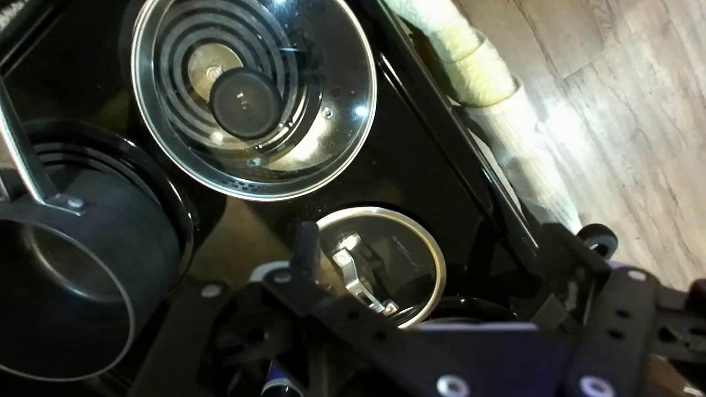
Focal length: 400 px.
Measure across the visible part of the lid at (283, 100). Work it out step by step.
Actual span ~ 20.4 cm
Edge pixels: (137, 100), (375, 100)
Span in the image = 375 - 137 = 238 px
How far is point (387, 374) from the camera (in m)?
0.07
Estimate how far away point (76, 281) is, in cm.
45.9
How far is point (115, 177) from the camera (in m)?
0.40
